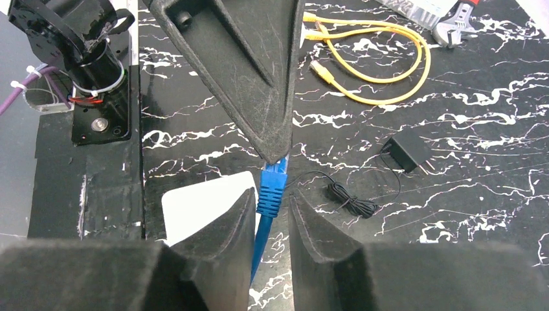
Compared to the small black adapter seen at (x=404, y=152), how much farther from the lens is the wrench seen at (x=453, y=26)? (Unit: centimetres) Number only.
11.9
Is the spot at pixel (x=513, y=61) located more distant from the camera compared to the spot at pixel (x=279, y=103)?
yes
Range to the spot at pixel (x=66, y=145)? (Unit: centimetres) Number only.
35.0
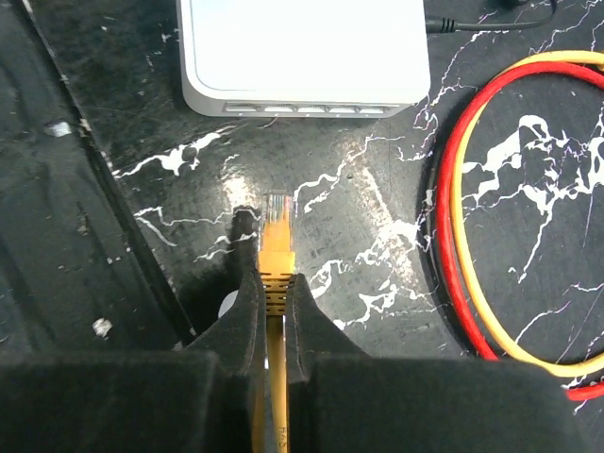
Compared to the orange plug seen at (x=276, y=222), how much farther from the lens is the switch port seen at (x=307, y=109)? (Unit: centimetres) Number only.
2.7
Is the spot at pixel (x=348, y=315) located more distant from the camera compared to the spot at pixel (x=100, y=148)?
yes
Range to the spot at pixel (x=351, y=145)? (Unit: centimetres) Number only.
19.0
